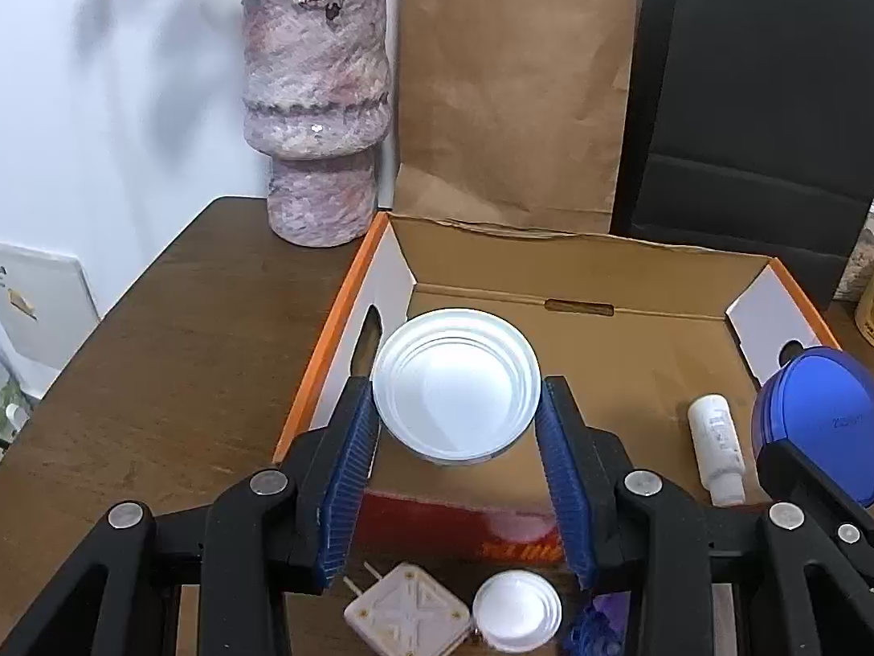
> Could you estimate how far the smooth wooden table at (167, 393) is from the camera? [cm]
approx. 28.4 cm
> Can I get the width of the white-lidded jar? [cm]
approx. 4.0 cm
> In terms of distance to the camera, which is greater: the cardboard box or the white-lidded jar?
the cardboard box
